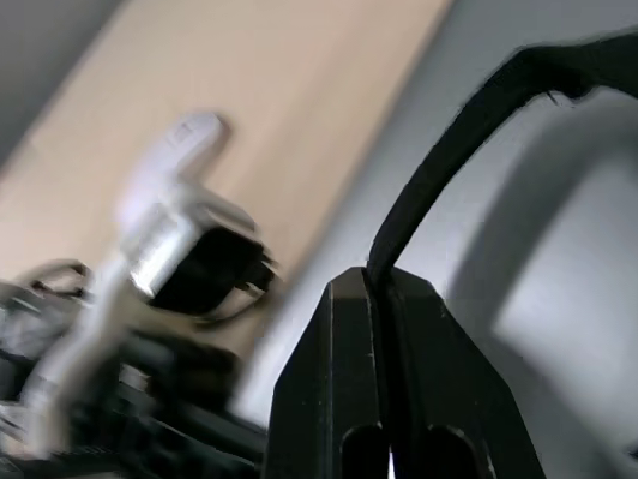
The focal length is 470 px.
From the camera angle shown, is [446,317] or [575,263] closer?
[446,317]

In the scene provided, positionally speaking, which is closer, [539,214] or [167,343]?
[539,214]

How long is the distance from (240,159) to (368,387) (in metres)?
0.238

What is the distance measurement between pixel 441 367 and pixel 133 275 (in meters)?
0.132

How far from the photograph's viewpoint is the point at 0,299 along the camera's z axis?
0.715 feet

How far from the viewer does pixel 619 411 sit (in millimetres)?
89

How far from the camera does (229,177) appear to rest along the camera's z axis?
0.283 m

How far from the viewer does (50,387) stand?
15.6cm

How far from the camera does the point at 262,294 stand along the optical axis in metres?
0.222

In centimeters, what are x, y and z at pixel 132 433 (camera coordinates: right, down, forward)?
(-5.8, 6.0, 14.5)

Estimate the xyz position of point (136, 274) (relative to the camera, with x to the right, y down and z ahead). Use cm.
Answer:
(-6.5, 1.2, 16.7)

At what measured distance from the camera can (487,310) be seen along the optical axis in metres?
0.112

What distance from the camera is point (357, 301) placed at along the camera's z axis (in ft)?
0.258

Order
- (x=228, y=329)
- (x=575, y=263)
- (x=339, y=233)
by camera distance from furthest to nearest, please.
(x=228, y=329), (x=339, y=233), (x=575, y=263)

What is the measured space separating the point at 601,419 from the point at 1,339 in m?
0.218

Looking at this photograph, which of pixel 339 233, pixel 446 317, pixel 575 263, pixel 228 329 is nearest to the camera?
pixel 446 317

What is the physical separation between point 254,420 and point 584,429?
0.095m

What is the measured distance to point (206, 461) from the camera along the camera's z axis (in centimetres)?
13.4

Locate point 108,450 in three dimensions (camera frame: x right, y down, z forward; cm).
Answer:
(-6.5, 6.6, 14.5)

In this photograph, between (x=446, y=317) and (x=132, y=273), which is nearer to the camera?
(x=446, y=317)

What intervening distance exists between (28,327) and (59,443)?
0.220 feet

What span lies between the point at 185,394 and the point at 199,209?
63 mm

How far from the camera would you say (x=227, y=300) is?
191mm
